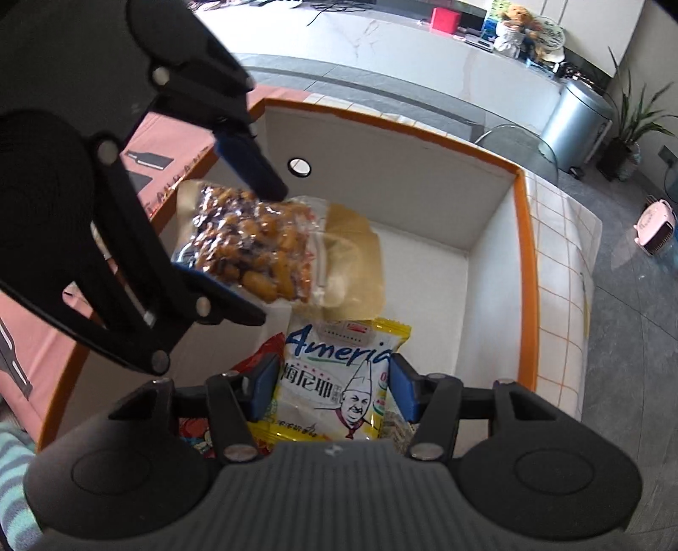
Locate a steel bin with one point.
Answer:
(572,118)

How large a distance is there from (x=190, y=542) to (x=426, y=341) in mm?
251

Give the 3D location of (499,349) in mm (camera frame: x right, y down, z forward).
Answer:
(105, 40, 179)

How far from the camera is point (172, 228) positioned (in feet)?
0.553

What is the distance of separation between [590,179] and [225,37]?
2.191 meters

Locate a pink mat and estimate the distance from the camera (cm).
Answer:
(177, 140), 38.2 cm

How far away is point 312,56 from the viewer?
4.580 ft

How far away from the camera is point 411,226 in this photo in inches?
11.97

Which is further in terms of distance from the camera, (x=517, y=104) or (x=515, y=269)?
(x=517, y=104)

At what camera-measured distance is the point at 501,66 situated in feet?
3.501

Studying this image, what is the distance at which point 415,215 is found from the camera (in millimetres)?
290

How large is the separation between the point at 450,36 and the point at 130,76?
5.388 ft

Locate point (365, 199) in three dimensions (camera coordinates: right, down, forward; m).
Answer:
(0.030, -0.082, 0.292)

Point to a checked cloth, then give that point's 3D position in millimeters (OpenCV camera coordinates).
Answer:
(562, 254), at (285, -39, 319)

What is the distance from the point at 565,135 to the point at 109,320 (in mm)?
1601

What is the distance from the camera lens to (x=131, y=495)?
0.039 m

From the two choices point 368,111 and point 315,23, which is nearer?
point 368,111

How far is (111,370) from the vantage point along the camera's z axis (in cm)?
13.7

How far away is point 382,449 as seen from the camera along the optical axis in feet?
0.184

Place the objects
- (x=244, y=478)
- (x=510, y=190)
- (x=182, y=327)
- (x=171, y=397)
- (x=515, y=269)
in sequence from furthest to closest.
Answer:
(x=510, y=190)
(x=515, y=269)
(x=182, y=327)
(x=171, y=397)
(x=244, y=478)
